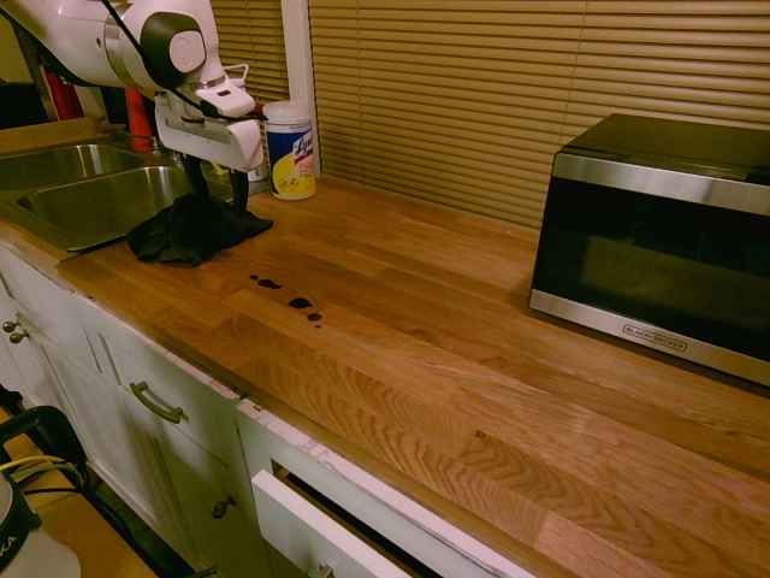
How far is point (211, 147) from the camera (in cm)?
72.5
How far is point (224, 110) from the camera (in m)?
0.652
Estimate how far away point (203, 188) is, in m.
0.820
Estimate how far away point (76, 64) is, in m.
0.573
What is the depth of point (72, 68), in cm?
57.9
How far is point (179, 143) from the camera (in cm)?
76.0
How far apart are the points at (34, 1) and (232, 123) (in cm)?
24.0
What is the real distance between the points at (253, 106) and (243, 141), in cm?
5.5
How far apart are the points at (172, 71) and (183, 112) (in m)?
0.114
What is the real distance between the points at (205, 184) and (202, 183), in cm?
0.6
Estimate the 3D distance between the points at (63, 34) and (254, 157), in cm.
25.7
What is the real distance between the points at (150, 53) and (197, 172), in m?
0.267
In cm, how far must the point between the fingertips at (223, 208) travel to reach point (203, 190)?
4.6
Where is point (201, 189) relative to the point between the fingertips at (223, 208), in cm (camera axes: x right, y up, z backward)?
-3.6, 3.2, 0.4
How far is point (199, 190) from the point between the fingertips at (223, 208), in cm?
4.9
